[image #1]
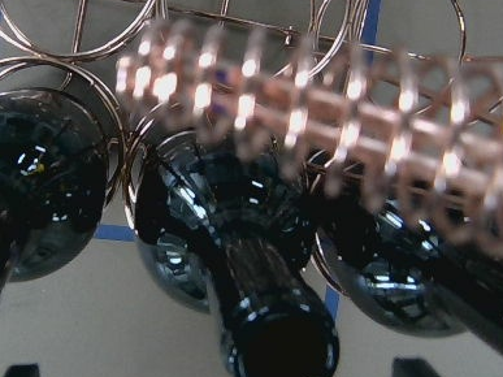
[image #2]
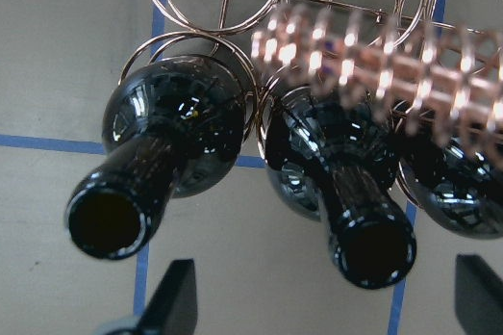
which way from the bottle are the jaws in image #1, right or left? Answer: right
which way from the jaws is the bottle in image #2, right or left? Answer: left
